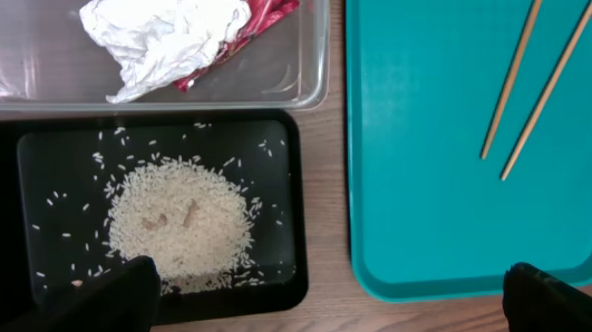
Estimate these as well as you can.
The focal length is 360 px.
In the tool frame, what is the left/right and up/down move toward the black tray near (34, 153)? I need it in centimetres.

Left by 27.6 cm, down by 7.7 cm

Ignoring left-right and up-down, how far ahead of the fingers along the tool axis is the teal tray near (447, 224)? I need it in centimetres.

24.3 cm

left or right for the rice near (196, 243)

Left

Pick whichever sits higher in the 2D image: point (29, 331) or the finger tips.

The finger tips

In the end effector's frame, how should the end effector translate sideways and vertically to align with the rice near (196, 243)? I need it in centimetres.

Left by 13.4 cm, down by 16.7 cm

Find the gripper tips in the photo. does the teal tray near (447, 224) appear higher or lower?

Higher

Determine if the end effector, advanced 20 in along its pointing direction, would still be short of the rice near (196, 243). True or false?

False

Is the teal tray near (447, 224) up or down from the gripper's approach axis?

Down

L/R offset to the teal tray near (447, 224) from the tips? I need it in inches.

Right by 4.8 in

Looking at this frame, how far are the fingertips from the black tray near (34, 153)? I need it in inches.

14.3 in

